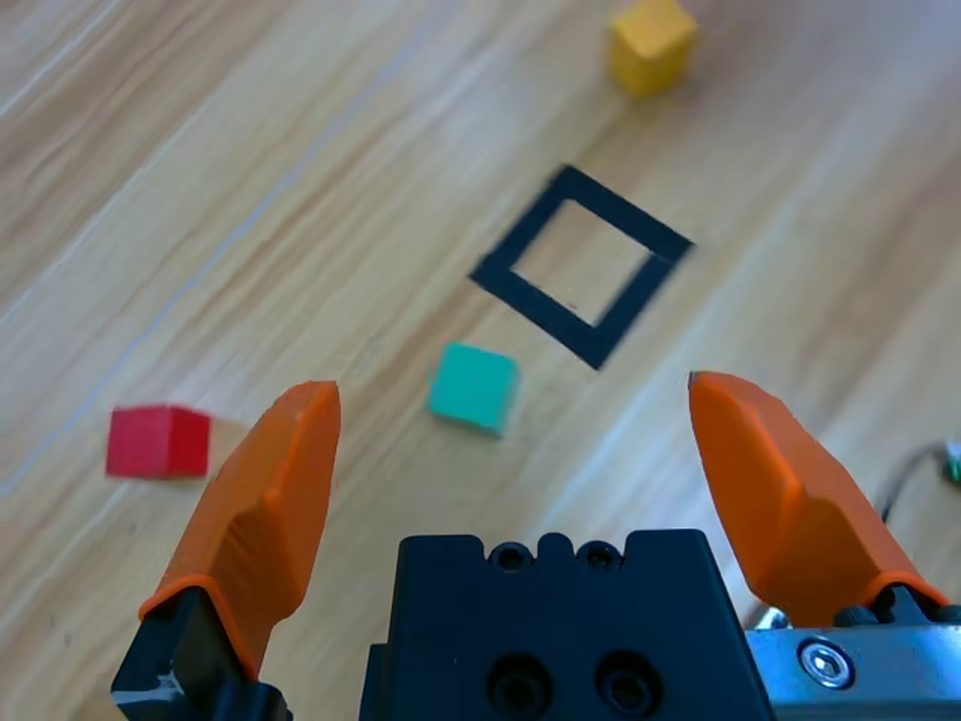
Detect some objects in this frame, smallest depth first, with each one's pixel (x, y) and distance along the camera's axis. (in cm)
- teal cube: [473, 386], 31.7 cm
- red cube: [147, 440], 33.6 cm
- yellow cube: [652, 42], 35.9 cm
- black square frame: [494, 274], 37.6 cm

